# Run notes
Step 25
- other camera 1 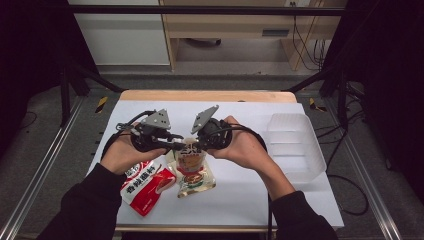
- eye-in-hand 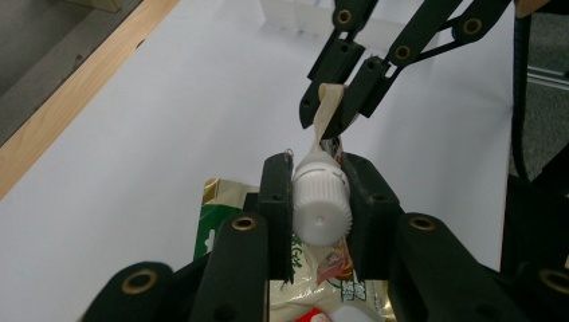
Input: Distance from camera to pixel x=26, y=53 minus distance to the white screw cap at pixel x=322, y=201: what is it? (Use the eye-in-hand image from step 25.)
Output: ~1295 mm
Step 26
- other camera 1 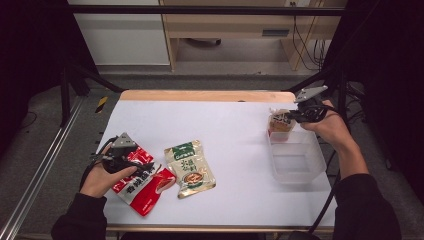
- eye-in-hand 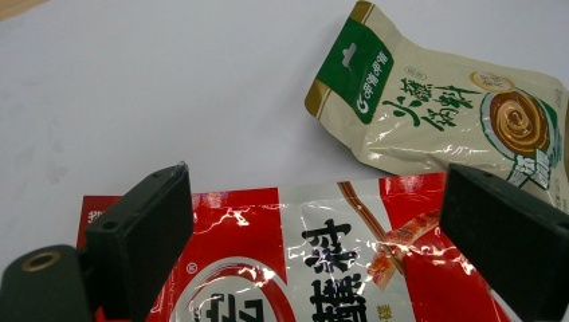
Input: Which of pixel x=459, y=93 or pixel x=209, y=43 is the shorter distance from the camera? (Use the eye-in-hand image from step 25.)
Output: pixel x=459, y=93
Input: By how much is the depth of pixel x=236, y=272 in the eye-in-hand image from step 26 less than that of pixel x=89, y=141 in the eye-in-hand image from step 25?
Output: 203 mm
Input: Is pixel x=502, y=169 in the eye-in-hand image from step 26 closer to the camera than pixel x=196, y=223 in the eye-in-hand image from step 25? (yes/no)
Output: yes
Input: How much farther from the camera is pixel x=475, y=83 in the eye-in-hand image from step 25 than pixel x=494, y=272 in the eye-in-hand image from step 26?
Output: 271 mm
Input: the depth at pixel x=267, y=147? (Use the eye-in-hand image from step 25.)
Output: ~329 mm
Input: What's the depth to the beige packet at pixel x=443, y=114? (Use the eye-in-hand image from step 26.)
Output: ~195 mm
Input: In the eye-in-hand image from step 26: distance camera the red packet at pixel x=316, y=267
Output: ~151 mm
